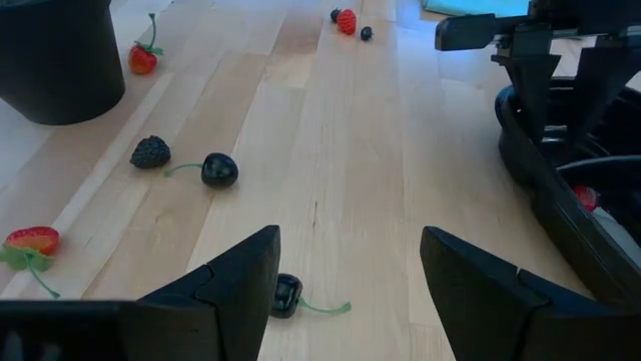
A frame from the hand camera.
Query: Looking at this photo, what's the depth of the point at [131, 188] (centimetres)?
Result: Roughly 22.9 centimetres.
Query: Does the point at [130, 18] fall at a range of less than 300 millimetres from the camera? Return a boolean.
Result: False
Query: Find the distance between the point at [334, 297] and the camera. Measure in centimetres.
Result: Roughly 19.8 centimetres.
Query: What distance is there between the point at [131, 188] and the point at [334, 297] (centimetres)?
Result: Roughly 16.0 centimetres.
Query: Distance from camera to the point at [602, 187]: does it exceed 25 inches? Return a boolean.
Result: False
